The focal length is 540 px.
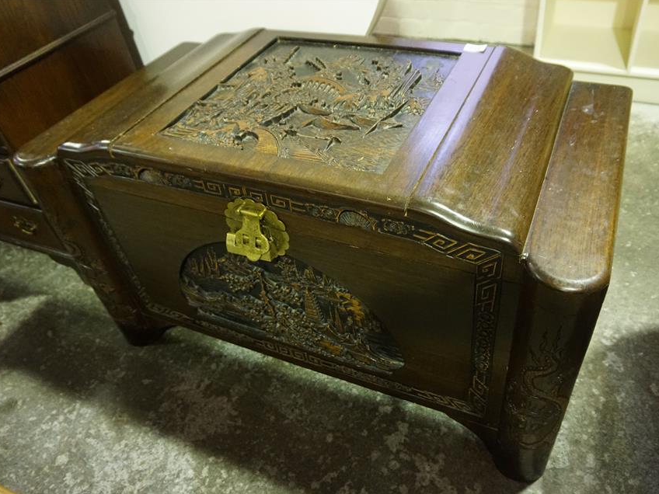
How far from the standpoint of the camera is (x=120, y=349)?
4.42 feet

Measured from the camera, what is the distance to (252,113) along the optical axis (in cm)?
95

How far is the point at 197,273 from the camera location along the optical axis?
1066 mm

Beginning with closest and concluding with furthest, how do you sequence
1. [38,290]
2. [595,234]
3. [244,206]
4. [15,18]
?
[595,234]
[244,206]
[15,18]
[38,290]

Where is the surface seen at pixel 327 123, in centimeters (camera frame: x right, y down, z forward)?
(0, -21, 91)

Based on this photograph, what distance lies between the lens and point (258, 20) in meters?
1.64

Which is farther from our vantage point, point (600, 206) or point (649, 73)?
point (649, 73)

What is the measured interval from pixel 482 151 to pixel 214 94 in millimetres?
523

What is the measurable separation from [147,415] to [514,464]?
2.53ft

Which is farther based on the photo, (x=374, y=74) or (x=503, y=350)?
(x=374, y=74)

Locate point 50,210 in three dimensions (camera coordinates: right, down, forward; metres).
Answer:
(-0.55, -0.07, 1.06)

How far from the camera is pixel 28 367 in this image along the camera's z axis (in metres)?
1.33

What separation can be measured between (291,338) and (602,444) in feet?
2.09

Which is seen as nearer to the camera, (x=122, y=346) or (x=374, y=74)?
(x=374, y=74)

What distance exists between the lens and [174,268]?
106cm

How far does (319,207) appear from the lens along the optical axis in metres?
0.78

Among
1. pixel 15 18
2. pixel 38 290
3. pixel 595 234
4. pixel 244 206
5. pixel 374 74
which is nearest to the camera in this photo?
pixel 595 234

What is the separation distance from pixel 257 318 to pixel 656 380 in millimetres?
831

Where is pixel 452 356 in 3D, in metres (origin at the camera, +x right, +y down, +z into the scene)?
(0.20, 0.18, 0.88)

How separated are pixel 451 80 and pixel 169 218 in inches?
21.9

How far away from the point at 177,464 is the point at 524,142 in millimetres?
901

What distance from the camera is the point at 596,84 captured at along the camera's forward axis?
990 millimetres

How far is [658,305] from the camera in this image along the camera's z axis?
1.24 m
